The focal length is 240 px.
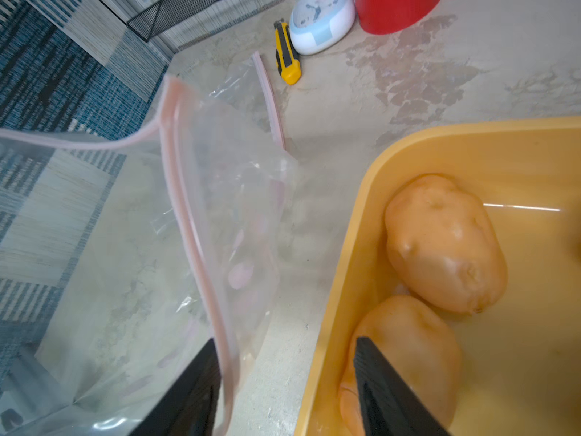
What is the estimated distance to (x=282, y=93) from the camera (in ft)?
1.268

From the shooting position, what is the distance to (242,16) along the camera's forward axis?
0.550m

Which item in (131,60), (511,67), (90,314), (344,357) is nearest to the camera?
(344,357)

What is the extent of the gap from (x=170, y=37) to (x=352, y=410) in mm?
814

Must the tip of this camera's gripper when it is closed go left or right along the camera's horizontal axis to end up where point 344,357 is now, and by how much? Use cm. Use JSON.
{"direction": "right", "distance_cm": 3.8}

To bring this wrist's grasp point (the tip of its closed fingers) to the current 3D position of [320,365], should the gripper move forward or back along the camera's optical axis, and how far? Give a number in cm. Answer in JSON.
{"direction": "forward", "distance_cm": 5.9}

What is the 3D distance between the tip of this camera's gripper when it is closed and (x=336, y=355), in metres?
0.085

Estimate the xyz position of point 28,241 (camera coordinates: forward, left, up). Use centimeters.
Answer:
(48.1, 52.3, -4.3)

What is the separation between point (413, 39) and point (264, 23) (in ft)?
1.071

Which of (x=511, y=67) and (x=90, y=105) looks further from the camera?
(x=90, y=105)

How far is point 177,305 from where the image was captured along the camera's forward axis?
12.91 inches

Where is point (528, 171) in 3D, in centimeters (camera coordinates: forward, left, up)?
(17.7, -17.1, 3.1)

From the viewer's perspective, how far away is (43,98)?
48.5 centimetres

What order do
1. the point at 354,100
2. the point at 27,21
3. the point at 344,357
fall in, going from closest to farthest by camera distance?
1. the point at 344,357
2. the point at 354,100
3. the point at 27,21

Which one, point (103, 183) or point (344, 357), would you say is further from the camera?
point (103, 183)

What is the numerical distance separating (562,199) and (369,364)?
0.681ft

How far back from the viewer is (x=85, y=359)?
0.374m

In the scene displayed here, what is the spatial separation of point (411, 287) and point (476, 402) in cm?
7.9

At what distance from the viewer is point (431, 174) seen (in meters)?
0.199

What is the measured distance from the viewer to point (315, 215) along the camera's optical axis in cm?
27.9

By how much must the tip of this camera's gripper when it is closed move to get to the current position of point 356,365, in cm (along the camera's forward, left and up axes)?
(0.1, -2.6, -0.4)

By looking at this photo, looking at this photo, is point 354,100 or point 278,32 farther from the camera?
point 278,32

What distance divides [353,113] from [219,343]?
291 mm

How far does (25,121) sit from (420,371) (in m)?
0.721

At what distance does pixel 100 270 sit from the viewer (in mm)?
445

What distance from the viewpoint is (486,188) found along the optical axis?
0.654 ft

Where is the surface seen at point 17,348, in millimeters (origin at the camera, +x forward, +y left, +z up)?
(480, 541, -242)
